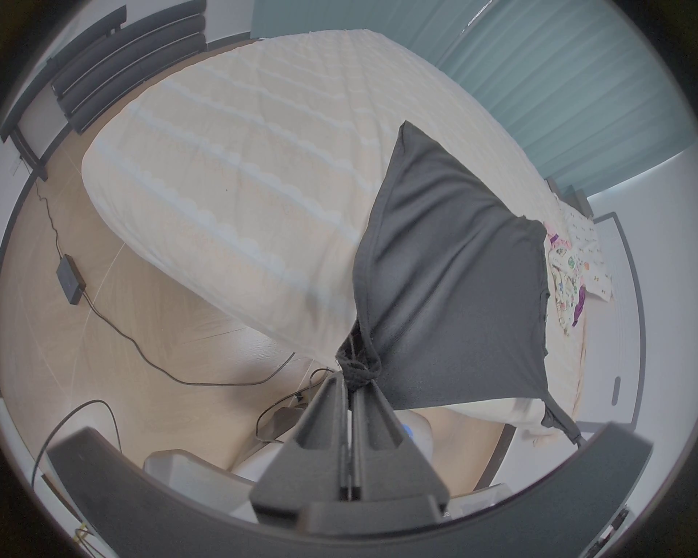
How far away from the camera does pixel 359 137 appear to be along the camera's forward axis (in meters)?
0.25

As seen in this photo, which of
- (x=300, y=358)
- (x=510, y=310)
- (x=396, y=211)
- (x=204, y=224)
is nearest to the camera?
(x=204, y=224)

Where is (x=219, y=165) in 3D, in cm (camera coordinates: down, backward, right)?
(-13.2, -17.1, -14.8)

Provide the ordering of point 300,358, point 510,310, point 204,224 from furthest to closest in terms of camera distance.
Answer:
1. point 300,358
2. point 510,310
3. point 204,224

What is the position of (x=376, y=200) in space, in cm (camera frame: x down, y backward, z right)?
(-10.1, -23.1, 3.7)

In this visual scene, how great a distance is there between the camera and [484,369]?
0.771 ft

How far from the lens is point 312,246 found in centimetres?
19.4

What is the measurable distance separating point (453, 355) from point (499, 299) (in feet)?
0.47

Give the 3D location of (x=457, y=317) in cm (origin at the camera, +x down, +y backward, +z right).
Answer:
(5.2, -23.3, 14.8)

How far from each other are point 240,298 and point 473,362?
1.030 feet

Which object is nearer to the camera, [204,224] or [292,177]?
[204,224]

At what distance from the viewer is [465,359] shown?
0.23 m

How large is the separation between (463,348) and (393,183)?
0.25 meters

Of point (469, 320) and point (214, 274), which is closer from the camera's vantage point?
point (214, 274)

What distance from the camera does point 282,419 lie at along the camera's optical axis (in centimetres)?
39.7

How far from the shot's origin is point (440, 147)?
0.993 ft

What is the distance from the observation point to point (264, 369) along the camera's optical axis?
0.52 metres

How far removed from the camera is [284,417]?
1.311ft

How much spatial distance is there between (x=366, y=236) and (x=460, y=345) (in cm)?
19.3

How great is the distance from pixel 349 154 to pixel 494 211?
309mm

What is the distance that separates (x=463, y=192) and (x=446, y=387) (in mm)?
328

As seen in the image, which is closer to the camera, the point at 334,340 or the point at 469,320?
the point at 334,340

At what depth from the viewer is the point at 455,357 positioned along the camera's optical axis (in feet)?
0.73
